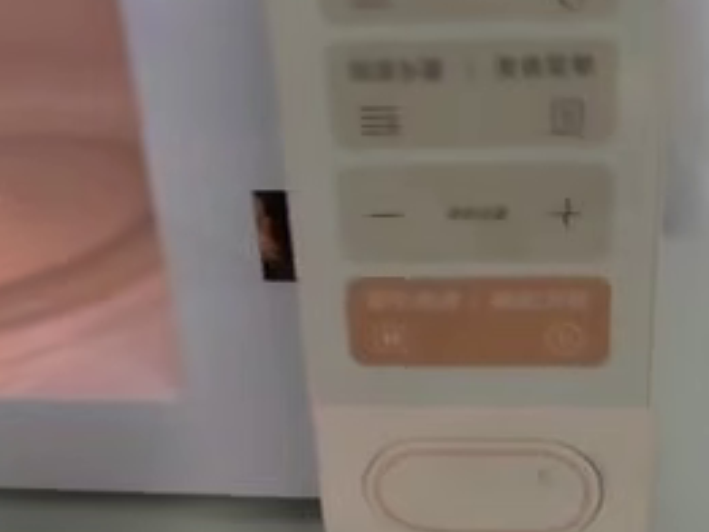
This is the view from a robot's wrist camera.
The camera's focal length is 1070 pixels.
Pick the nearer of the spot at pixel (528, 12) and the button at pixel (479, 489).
the spot at pixel (528, 12)
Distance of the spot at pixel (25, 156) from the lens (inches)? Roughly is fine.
18in
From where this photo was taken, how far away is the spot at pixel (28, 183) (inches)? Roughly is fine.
17in
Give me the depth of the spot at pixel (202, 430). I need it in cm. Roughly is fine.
28cm
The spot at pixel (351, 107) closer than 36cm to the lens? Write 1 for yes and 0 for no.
1
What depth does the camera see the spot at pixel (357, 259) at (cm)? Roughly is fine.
25cm
